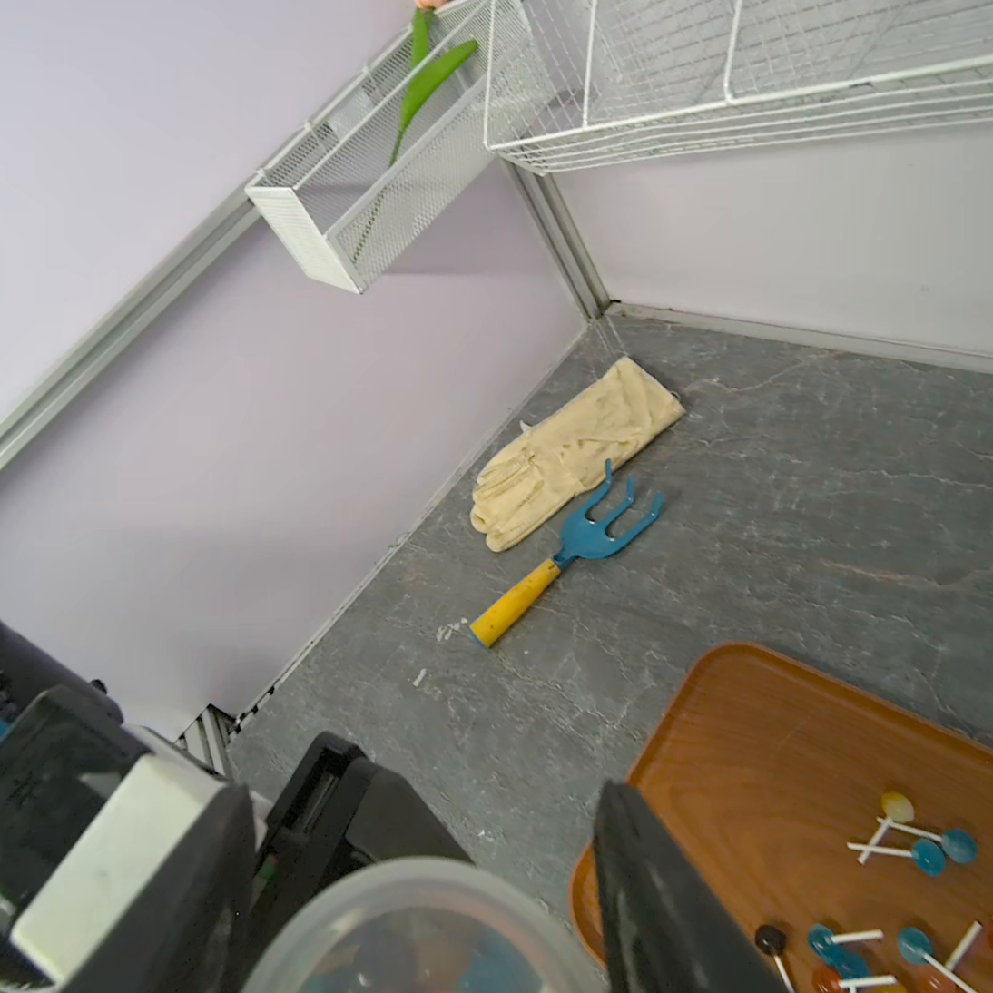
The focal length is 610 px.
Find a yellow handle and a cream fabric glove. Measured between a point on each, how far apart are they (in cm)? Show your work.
Yellow handle: pixel (499, 617), depth ≈ 58.0 cm
Cream fabric glove: pixel (548, 466), depth ≈ 67.7 cm
Offset across the image ≈ 15.2 cm
Depth offset = 67.7 - 58.0 = 9.7 cm
Distance = √(offset across the image² + depth offset²) = √(15.2² + 9.7²) = 18.0 cm
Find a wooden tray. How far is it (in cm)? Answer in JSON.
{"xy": [771, 757], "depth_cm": 39.7}
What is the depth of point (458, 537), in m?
0.705
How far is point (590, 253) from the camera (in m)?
0.802
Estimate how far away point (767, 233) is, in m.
0.572
